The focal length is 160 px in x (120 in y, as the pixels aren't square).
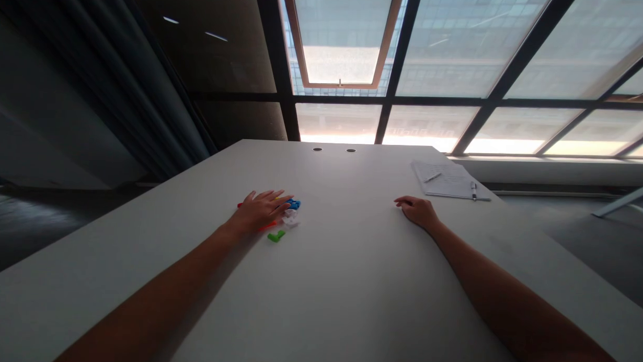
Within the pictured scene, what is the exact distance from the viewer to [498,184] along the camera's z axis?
1.733 metres

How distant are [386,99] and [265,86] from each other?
3.103 feet

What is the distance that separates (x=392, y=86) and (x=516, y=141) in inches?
61.66

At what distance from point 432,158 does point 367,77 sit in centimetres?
132.7

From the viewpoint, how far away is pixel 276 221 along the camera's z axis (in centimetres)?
45.6

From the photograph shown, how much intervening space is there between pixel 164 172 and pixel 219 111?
1.155 meters

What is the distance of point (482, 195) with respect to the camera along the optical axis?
0.523 meters

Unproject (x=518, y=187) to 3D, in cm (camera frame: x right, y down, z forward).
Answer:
(231.4, 10.3, 170.2)

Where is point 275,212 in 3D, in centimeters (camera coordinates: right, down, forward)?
(-11.5, 10.5, 42.9)

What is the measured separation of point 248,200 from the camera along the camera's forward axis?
0.461 meters

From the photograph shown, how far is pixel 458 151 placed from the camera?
1.585 metres

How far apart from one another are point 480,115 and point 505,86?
0.268 metres

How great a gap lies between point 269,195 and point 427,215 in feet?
1.406

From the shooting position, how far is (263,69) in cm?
121.9

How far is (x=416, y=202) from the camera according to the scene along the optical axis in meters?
0.428

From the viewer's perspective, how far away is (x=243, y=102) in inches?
57.53

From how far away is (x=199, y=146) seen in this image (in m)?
1.667

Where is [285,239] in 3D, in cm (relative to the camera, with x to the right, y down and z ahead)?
(-8.6, 18.9, 41.1)
